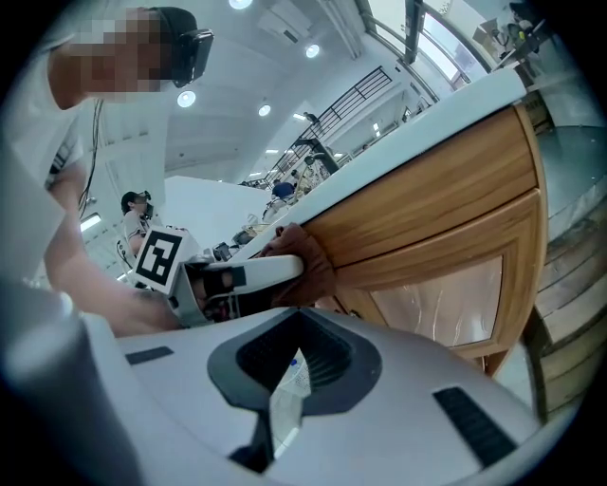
(1) Please tell me the depth of point column 408, row 132 as seen from the camera. Reply in plain English.
Solution: It's roughly 7.7 cm from the lens.
(2) Is point column 285, row 249 more remote from the camera than point column 412, row 182? (yes/no)
Solution: yes
(3) Let me know whether point column 349, row 335 is farther from the camera than 10 cm. (yes/no)
Solution: no
(4) How far does the camera sit from point column 266, row 219? Reply in plain English.
Solution: I'd say 194.2 cm.
(5) Is distance camera to point column 185, row 286 smaller than 20 cm? (yes/no)
Solution: yes
